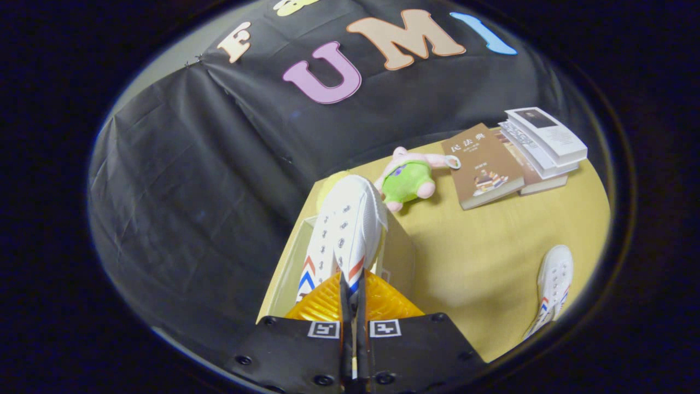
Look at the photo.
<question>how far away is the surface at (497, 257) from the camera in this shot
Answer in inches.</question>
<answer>10.1 inches</answer>
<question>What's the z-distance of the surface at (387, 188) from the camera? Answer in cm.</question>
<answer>44.2 centimeters</answer>
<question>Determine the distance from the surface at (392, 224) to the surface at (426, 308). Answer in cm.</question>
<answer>21.7 centimeters</answer>
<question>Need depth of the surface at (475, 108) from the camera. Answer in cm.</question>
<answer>49.8 centimeters</answer>
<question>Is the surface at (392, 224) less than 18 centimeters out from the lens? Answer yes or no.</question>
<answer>no</answer>
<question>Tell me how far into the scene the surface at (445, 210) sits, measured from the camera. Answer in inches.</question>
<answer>15.6 inches</answer>
